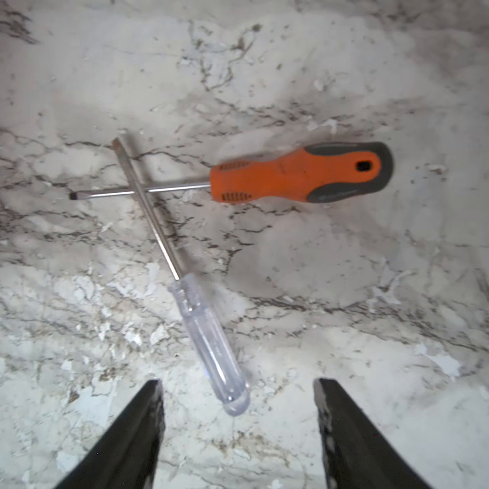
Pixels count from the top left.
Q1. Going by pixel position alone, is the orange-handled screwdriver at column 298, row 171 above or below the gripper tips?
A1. Above

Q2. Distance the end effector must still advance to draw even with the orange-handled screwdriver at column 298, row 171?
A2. Approximately 5.8 centimetres

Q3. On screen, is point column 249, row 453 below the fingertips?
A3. Yes

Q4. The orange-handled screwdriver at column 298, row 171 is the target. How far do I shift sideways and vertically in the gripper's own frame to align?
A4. Right 2.8 centimetres / up 6.0 centimetres

